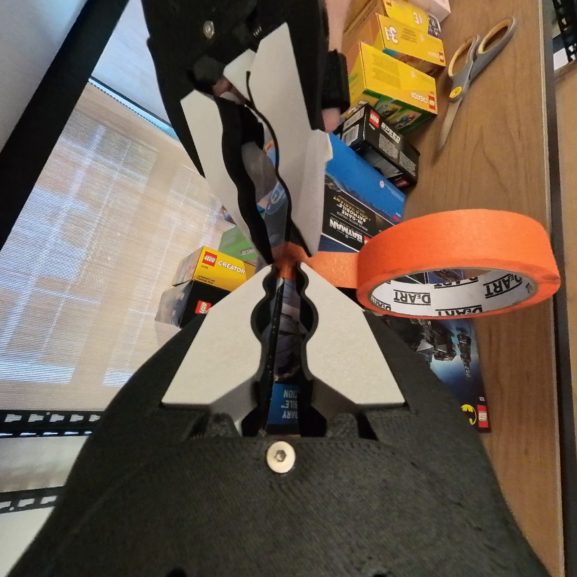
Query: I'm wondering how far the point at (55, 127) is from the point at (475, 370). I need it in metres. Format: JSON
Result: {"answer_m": 0.82}
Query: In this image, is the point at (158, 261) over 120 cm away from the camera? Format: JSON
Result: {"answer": false}
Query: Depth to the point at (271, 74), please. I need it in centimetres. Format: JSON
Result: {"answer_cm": 11}
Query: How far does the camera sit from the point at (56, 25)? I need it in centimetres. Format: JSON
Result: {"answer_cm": 47}
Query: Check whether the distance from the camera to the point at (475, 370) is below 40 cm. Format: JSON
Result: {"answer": true}
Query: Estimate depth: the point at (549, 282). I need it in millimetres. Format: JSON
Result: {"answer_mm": 110}
